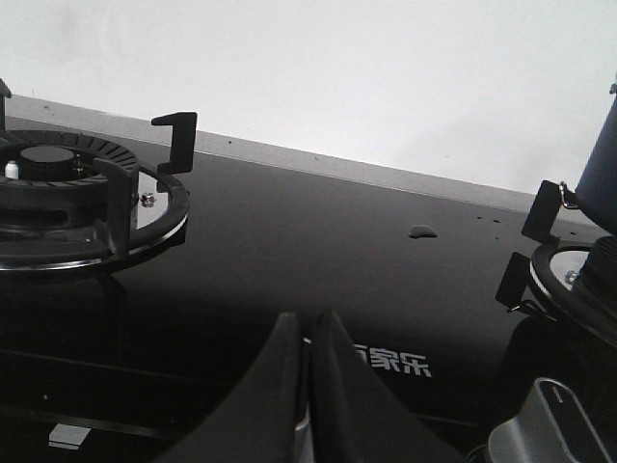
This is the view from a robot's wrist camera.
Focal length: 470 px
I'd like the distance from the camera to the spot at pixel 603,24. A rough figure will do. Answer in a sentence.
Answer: I'd estimate 51 centimetres.
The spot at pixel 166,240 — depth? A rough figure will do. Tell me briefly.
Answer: Estimated at 30 centimetres.
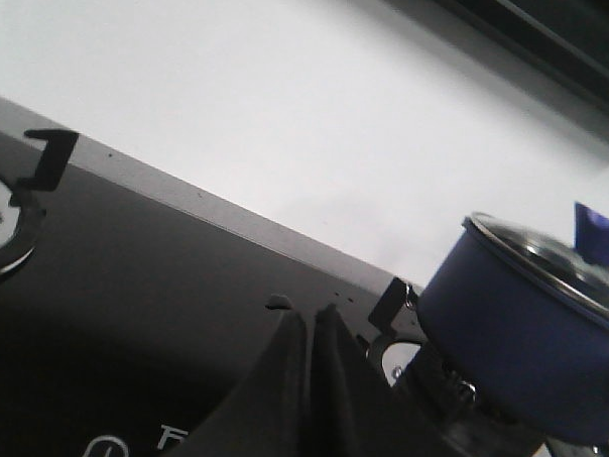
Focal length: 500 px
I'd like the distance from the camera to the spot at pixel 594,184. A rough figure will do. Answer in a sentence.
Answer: I'd estimate 63 centimetres.
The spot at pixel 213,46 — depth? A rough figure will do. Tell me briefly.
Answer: Estimated at 51 centimetres.
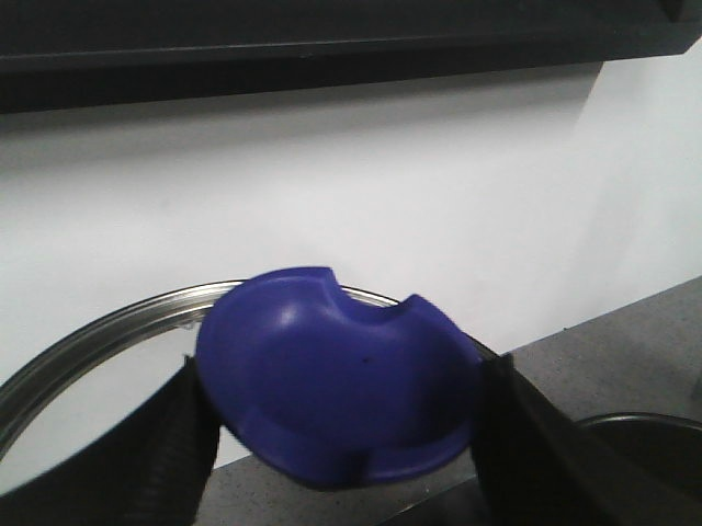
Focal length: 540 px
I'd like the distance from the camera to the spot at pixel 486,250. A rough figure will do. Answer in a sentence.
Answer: I'd estimate 48 centimetres.
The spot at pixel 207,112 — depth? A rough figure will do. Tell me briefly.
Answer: Estimated at 31 centimetres.
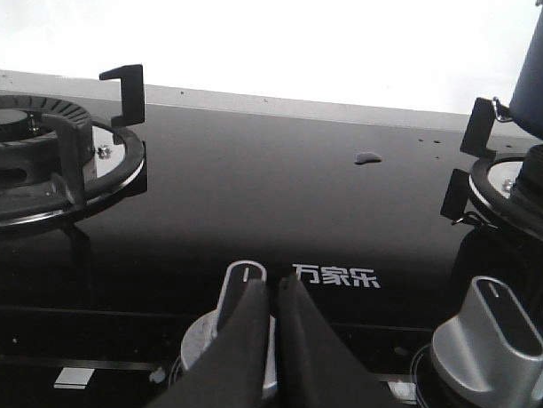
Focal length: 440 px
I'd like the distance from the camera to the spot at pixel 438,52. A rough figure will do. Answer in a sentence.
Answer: I'd estimate 53 centimetres.
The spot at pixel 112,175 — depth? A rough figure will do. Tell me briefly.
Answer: Estimated at 29 centimetres.
